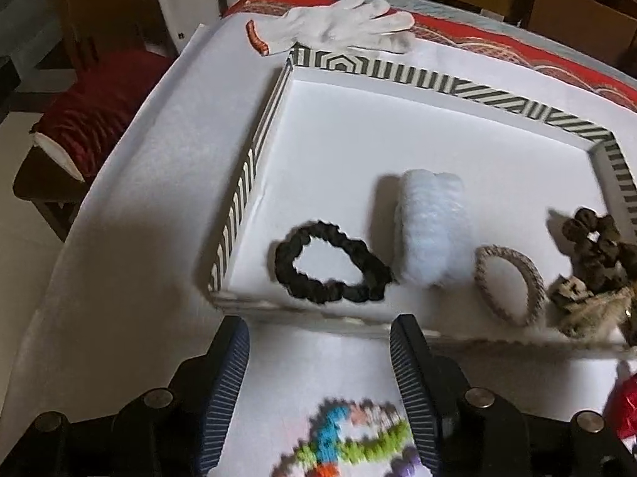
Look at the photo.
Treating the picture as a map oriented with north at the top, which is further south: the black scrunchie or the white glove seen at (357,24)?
the black scrunchie

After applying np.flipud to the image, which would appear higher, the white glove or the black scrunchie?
the black scrunchie

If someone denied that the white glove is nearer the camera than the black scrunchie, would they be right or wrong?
right

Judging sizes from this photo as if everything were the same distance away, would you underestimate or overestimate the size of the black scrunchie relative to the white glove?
overestimate

